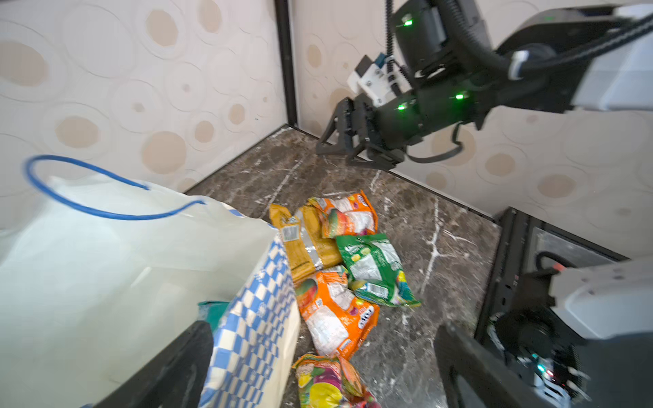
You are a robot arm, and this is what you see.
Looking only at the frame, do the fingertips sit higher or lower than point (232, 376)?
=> The fingertips are higher in the frame.
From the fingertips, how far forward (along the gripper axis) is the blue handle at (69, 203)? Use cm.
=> Close to 17.1 centimeters.
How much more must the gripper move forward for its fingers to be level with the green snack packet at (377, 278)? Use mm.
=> About 272 millimeters.
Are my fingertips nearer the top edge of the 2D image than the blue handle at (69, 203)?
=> No.
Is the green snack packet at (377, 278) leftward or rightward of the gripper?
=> Easy: right.
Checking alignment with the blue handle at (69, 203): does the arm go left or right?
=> Confirmed: left.
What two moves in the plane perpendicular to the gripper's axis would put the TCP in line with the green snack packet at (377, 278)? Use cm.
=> It's 10.4 centimeters right and 23.4 centimeters down.
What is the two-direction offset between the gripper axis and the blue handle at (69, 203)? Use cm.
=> The gripper should go 29.2 centimeters left and 2.9 centimeters down.
